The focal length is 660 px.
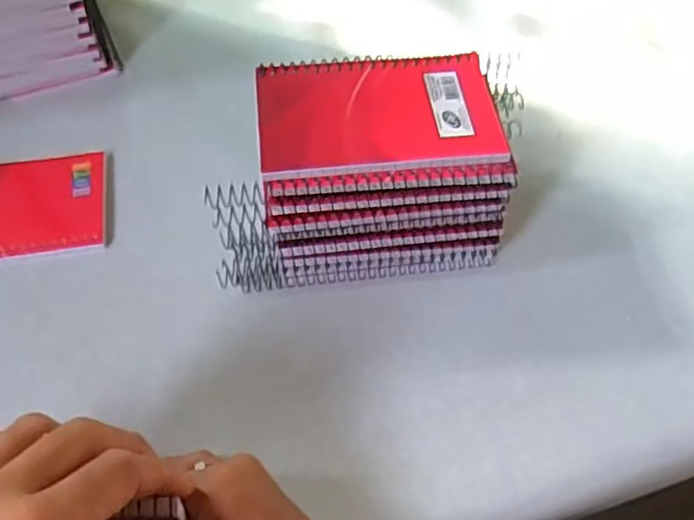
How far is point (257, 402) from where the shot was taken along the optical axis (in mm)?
359

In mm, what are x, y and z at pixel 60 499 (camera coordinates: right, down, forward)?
(-91, 76, 207)

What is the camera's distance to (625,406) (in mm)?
366

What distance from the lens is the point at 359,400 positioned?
362 millimetres

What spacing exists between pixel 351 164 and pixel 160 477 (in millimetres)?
176

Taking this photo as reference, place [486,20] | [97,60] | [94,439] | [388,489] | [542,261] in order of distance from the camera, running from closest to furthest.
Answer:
[94,439]
[388,489]
[542,261]
[97,60]
[486,20]

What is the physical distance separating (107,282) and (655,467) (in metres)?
0.33

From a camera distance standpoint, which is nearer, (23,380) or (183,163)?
(23,380)

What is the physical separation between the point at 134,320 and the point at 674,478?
311 millimetres

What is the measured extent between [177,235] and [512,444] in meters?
0.24

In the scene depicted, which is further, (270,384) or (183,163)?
(183,163)

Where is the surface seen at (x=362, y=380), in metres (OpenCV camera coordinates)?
(0.009, 0.067, 0.368)

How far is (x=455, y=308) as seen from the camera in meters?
0.40

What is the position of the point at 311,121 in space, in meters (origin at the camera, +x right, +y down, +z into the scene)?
(-0.019, -0.074, 0.348)

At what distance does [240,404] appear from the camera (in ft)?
1.17

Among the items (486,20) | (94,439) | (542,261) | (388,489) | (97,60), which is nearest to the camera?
(94,439)

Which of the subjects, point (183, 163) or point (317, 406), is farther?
point (183, 163)

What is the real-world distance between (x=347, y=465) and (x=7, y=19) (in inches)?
14.49

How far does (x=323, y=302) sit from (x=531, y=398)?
5.07 inches

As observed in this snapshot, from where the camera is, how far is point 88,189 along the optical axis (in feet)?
1.42

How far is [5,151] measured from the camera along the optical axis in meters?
0.45

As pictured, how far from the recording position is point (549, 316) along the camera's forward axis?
39.7 centimetres

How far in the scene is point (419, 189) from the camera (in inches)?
13.61
